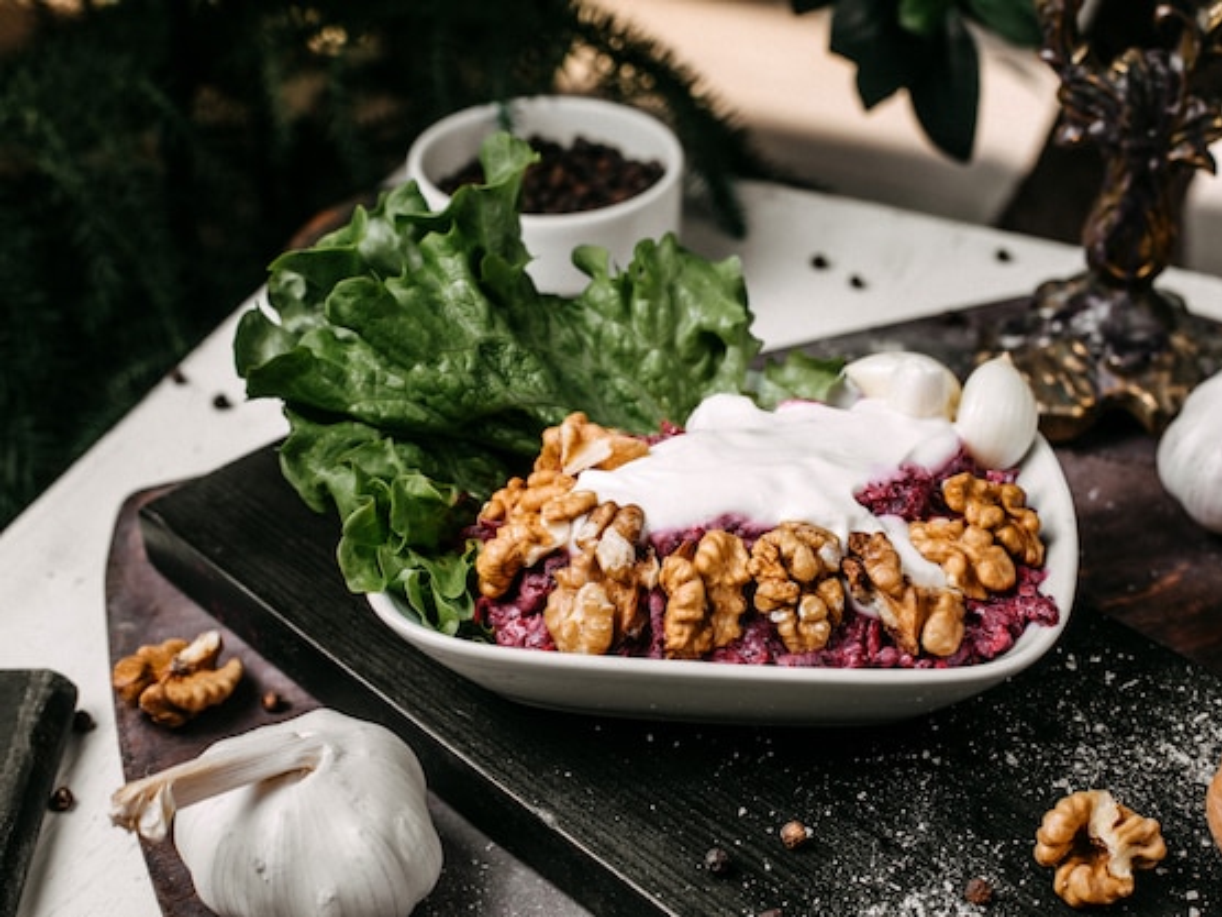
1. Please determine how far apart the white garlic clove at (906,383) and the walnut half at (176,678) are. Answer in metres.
0.198 m
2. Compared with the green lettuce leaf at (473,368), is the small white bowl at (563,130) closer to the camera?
no
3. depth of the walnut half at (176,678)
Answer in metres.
0.573 m
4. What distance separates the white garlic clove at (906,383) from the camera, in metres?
0.572 m
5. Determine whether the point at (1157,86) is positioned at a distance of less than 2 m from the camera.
yes
